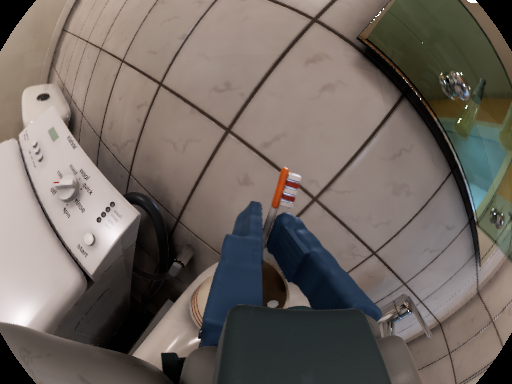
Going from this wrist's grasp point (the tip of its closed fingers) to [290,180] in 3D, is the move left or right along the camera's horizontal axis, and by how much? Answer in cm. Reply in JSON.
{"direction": "right", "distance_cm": 2.3}

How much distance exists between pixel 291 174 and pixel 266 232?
0.158 feet

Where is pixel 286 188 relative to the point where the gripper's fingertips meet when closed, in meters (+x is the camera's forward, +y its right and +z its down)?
(-0.027, 0.020, -0.026)

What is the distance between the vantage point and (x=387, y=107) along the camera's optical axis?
0.162 m

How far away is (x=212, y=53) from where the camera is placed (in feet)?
0.618

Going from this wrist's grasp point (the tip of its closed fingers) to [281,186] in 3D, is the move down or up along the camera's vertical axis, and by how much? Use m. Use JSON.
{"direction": "up", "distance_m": 0.027}

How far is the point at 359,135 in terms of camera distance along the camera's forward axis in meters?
0.187

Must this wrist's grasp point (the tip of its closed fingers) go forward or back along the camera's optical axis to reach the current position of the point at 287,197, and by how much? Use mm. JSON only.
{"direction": "back", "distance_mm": 26}

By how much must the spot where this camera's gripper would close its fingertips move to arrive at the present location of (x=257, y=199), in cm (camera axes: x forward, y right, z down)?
(10.6, 0.0, -1.3)

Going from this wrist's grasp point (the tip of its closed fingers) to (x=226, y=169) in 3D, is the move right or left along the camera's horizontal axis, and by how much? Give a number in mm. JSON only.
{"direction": "left", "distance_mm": 44}

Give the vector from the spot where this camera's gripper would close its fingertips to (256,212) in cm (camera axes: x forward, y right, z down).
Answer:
(-2.4, -0.1, -0.9)

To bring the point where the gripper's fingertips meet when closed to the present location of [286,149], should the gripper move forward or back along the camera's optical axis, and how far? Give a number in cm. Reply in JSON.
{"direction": "forward", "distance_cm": 6.9}

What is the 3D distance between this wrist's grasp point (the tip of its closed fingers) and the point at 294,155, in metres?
0.110

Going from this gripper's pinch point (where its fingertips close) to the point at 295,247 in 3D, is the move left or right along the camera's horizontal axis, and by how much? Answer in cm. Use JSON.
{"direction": "right", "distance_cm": 2.3}

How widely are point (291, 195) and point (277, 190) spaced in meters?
0.012

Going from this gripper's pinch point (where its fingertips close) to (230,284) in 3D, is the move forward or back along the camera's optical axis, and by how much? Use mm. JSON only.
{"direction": "back", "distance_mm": 88}

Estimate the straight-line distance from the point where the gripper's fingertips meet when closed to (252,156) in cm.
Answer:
11.0

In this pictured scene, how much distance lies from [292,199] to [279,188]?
13mm

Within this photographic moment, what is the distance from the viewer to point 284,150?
0.720 feet

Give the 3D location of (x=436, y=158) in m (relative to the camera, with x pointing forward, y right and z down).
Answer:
(0.158, 0.267, -0.050)
